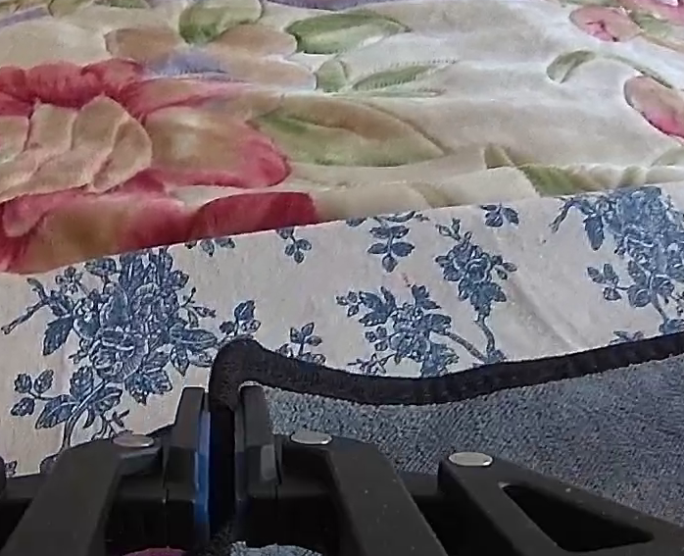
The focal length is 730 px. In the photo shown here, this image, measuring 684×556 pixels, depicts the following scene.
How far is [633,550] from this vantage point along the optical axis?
74 mm

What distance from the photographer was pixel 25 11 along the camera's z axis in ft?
1.812

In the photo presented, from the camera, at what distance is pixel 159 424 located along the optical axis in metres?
0.212

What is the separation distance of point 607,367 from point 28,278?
8.31 inches

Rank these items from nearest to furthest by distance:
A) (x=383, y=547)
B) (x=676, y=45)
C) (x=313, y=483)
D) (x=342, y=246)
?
(x=383, y=547) → (x=313, y=483) → (x=342, y=246) → (x=676, y=45)

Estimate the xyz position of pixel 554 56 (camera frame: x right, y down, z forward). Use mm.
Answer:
(168, -166, 529)

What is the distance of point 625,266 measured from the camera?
28.9 cm

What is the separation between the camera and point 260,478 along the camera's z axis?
103 mm

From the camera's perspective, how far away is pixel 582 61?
0.521 meters

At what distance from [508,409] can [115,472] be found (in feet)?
0.468

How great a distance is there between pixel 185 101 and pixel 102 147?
0.234 feet

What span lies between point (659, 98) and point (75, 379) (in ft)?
1.403

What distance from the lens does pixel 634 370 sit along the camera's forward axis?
0.748ft

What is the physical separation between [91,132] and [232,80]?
0.112 metres

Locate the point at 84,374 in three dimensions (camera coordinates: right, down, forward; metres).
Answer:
(-0.084, 0.032, 0.228)

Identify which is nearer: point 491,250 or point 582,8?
point 491,250

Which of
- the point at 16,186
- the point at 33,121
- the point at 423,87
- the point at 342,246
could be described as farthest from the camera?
the point at 423,87

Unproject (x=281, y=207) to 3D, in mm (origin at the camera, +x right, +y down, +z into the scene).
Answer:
(-27, -32, 328)

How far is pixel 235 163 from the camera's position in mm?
388

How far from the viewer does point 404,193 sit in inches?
13.15

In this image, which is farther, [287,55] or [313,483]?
[287,55]

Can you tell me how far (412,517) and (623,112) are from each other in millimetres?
433
